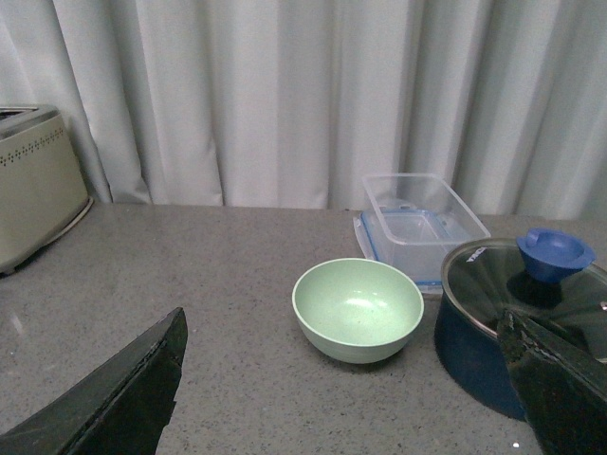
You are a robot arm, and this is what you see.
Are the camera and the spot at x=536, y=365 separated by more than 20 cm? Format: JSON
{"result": false}
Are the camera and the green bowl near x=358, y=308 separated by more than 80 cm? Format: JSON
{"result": false}
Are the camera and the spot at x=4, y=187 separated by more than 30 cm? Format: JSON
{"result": true}
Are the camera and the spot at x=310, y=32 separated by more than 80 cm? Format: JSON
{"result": false}
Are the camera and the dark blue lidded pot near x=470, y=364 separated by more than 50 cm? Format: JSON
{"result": false}
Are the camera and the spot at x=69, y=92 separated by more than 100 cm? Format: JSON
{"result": false}
